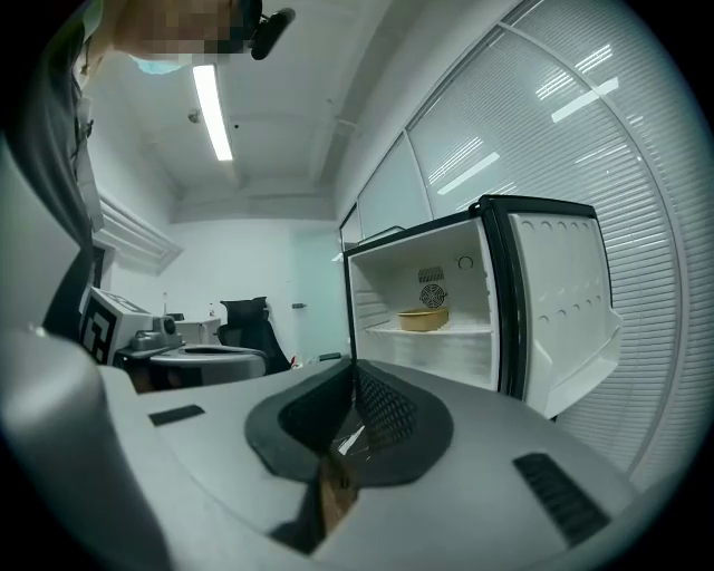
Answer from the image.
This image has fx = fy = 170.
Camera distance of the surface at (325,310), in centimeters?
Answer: Around 257.0 cm
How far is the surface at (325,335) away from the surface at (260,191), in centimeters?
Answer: Around 263.7 cm
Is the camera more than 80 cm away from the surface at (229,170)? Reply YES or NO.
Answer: YES
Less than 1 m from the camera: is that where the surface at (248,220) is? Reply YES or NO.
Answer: NO
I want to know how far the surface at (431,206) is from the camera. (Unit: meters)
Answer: Around 1.022 m
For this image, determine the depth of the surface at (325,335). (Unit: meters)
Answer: Around 2.510 m
